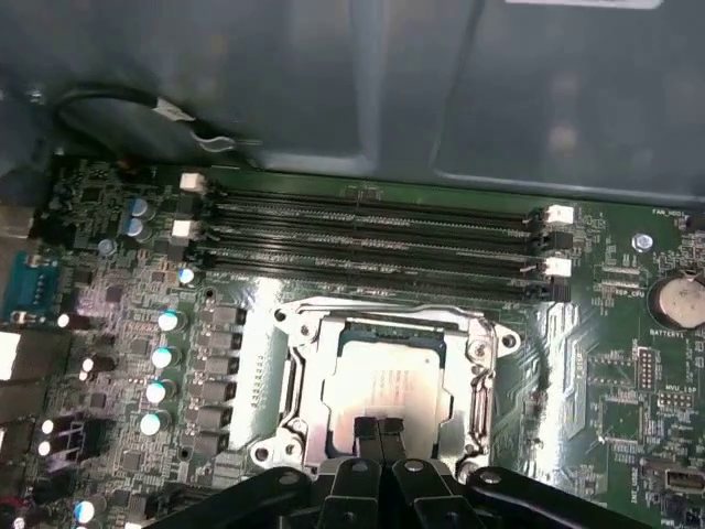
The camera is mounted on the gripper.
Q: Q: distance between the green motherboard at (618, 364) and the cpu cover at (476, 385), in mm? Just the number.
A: 59
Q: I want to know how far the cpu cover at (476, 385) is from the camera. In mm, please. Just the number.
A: 170
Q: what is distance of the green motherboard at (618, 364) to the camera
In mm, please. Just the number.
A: 173
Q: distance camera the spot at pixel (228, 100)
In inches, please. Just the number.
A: 5.9
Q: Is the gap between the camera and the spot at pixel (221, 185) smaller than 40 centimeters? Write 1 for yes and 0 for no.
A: 1
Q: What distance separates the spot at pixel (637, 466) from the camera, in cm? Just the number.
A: 16.7
